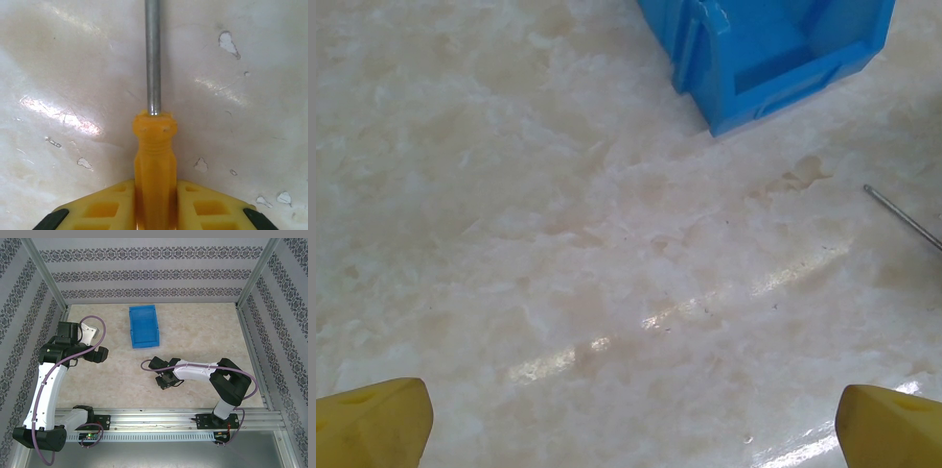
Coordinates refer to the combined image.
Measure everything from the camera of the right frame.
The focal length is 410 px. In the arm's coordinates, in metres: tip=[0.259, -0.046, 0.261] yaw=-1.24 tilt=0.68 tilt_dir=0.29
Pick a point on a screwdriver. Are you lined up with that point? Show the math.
Screwdriver: at (915, 225)
Going straight down, the gripper lands at: (622, 361)
Offset right in the image ≈ 0.260 m
Offset up in the image ≈ 0.119 m
Image right, in the arm's axes = (cos(yaw), sin(yaw)) = (cos(-1.24), sin(-1.24)) = (0.325, -0.946)
Image up, in the arm's axes = (-sin(yaw), cos(yaw)) = (0.946, 0.325)
Move = offset right × image right + offset up × image up = 0.260 × (0.325, -0.946) + 0.119 × (0.946, 0.325) = (0.197, -0.207) m
New position = tip + move = (0.259, -0.046) + (0.197, -0.207) = (0.456, -0.253) m
Distance to move = √(0.197² + (-0.207)²) = 0.286 m
Lined up (within 0.02 m)? 0.286 ≥ 0.02, so no
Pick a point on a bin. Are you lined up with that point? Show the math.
Bin: at (774, 54)
Going straight down, the gripper lands at: (622, 361)
Offset right in the image ≈ 0.142 m
Offset up in the image ≈ 0.286 m
Image right, in the arm's axes = (cos(yaw), sin(yaw)) = (cos(-1.24), sin(-1.24)) = (0.325, -0.946)
Image up, in the arm's axes = (-sin(yaw), cos(yaw)) = (0.946, 0.325)
Move = offset right × image right + offset up × image up = 0.142 × (0.325, -0.946) + 0.286 × (0.946, 0.325) = (0.317, -0.041) m
New position = tip + move = (0.259, -0.046) + (0.317, -0.041) = (0.576, -0.087) m
Distance to move = √(0.317² + (-0.041)²) = 0.320 m
Lined up (within 0.02 m)? 0.320 ≥ 0.02, so no
